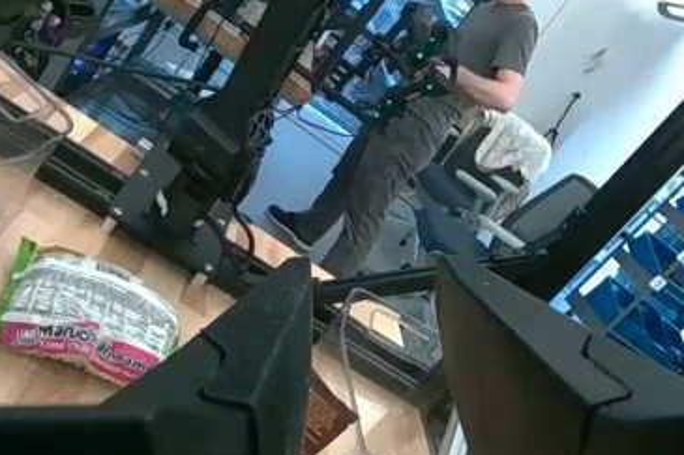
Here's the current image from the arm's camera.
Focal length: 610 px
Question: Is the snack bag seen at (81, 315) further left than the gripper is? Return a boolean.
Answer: True

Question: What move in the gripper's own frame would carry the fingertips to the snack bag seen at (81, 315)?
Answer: 18.7 cm to the left, 18.3 cm down and 27.4 cm forward

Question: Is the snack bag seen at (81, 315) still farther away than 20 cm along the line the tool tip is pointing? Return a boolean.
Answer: True

